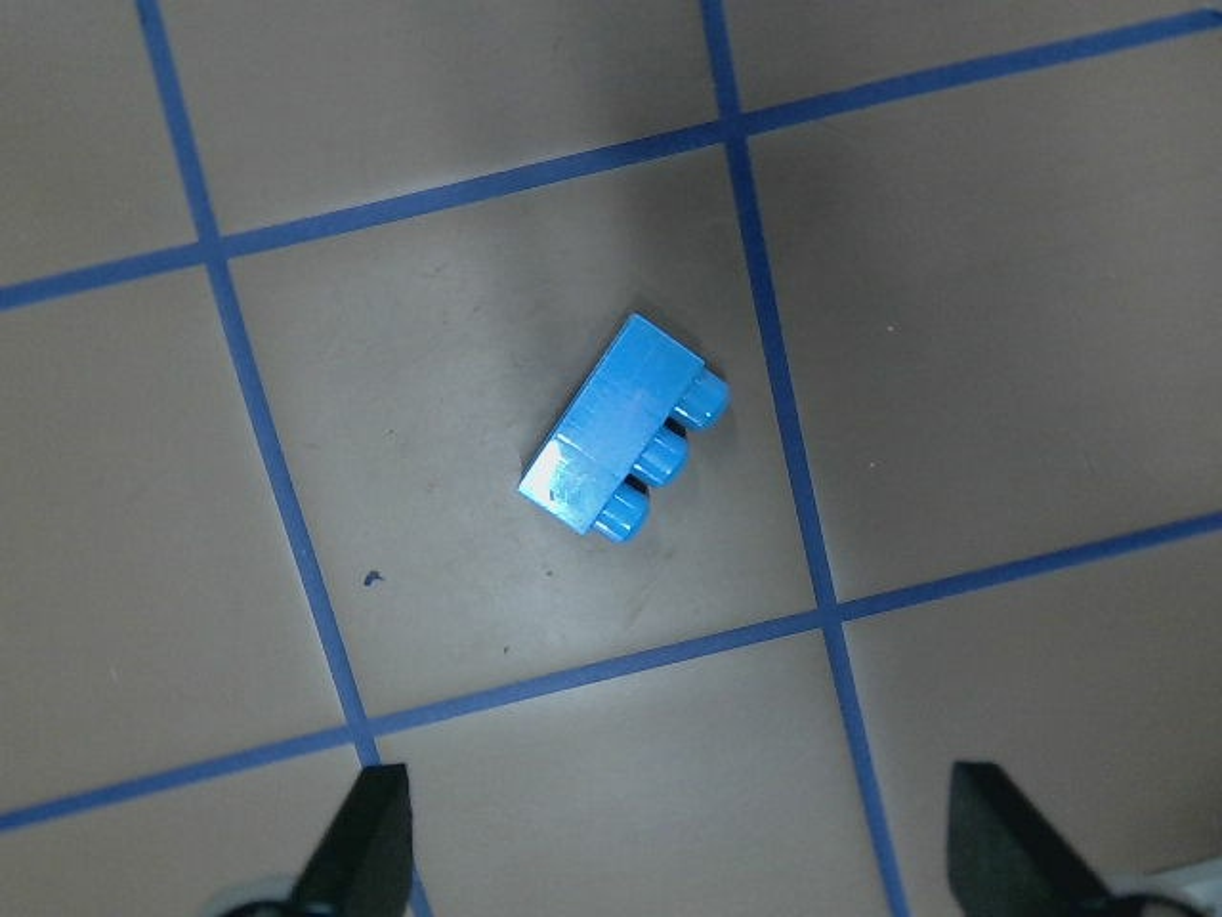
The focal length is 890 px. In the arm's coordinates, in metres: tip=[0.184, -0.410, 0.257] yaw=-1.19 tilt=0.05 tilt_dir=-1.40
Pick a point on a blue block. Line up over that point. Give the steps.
Blue block: at (613, 438)
Spot straight below the gripper: (621, 526)
Error right in the picture ≈ -0.002 m
Error up in the picture ≈ 0.040 m
Picture right, in the arm's axes = (cos(yaw), sin(yaw)) = (cos(-1.19), sin(-1.19)) = (0.372, -0.928)
Picture up, in the arm's axes = (-sin(yaw), cos(yaw)) = (0.928, 0.372)
Move = error right * picture right + error up * picture up = -0.002 * (0.372, -0.928) + 0.040 * (0.928, 0.372) = (0.036, 0.017) m
Target = tip + move = (0.184, -0.410) + (0.036, 0.017) = (0.220, -0.393) m
Length of the move = sqrt(0.036^2 + 0.017^2) = 0.040 m
Already lined up (within 0.02 m)? 0.040 >= 0.02, so no
